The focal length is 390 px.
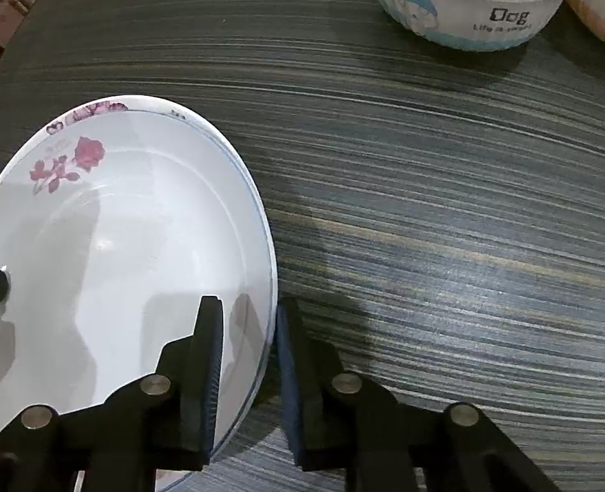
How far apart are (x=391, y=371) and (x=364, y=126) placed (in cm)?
10.6

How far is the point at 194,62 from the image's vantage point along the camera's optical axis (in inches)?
7.77

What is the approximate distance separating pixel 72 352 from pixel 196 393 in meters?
0.126

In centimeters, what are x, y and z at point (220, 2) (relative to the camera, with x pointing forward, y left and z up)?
(20.6, 4.7, 15.2)

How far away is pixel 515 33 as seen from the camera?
130 mm

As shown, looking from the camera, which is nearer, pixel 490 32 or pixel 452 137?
pixel 490 32

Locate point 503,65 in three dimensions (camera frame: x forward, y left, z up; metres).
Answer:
(0.165, -0.106, 0.087)

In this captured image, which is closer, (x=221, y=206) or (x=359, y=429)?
(x=359, y=429)

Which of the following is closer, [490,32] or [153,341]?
[490,32]

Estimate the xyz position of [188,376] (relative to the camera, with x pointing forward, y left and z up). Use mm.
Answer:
(82, 25, -30)

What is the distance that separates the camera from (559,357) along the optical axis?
5.33 inches

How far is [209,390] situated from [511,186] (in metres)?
0.146

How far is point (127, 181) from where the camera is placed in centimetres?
16.9

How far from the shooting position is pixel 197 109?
0.189 m

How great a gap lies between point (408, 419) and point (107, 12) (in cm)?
30.7

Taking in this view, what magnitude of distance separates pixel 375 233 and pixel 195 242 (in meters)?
0.076

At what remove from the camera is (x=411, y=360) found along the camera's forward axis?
0.483 ft

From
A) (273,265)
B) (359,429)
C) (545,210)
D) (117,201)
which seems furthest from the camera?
(117,201)

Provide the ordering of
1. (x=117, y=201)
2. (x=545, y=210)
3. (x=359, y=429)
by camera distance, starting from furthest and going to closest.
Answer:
(x=117, y=201) → (x=545, y=210) → (x=359, y=429)

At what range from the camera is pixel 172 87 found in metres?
0.196

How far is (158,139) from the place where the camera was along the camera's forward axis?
0.161m

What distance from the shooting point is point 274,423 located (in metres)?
0.150
